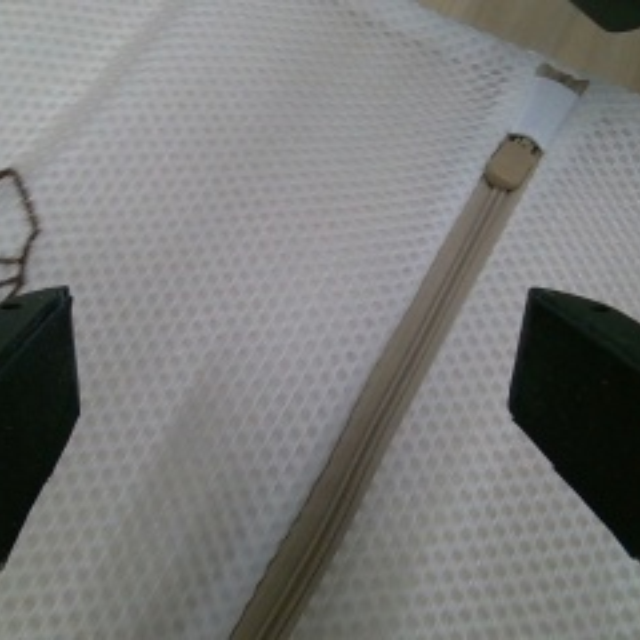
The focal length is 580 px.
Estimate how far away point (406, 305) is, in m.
0.154
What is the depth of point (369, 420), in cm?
14.3
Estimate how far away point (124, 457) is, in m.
0.136
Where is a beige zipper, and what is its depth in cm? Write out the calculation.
Position in the image: (308, 548)
Edges: (369, 381), (409, 403)
Apparent size = √((409 − 369)² + (403 − 381)²) = 46 px
Real size ≈ 1.1 cm
Distance from the camera = focal length × real size / apparent size = 580 × 1.1 / 46 = 13.9 cm
